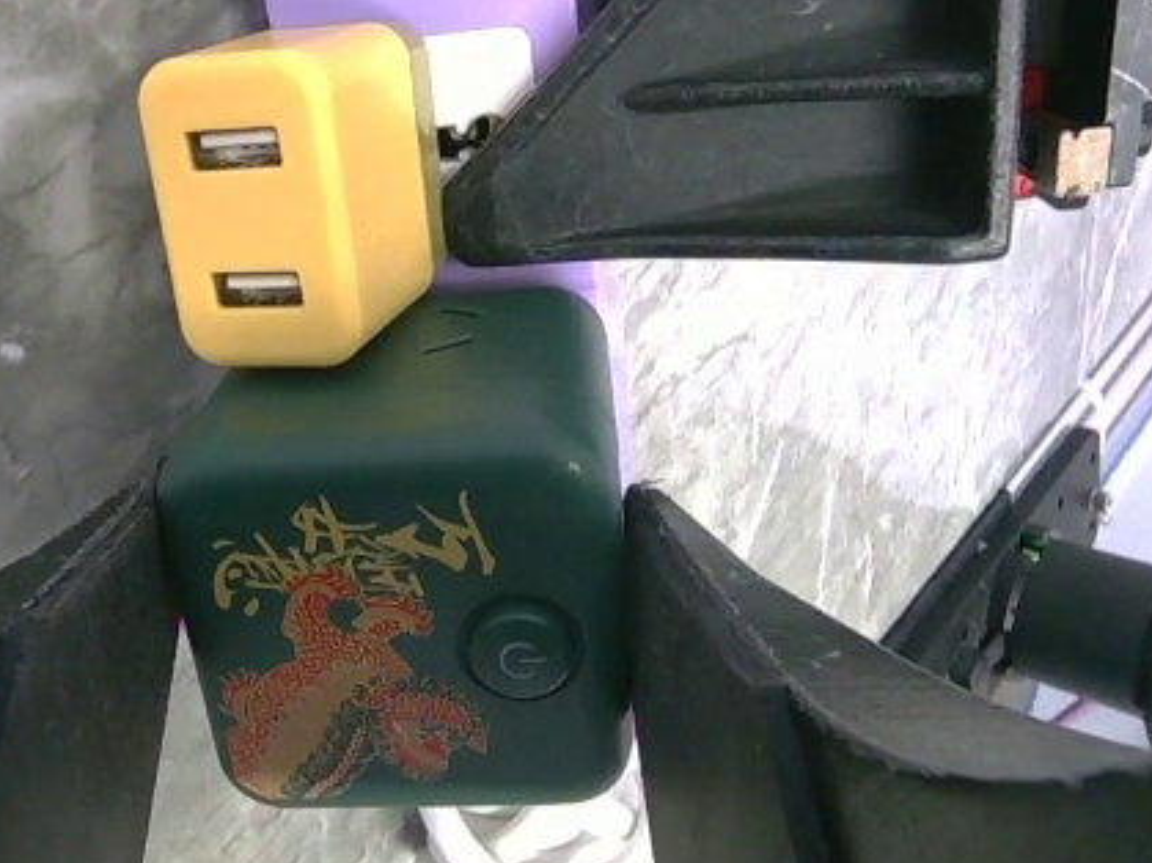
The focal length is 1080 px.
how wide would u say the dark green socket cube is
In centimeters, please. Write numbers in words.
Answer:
five centimetres
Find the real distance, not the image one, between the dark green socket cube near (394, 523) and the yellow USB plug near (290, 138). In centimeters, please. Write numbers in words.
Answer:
five centimetres
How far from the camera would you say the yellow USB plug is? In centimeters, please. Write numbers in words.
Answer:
thirteen centimetres
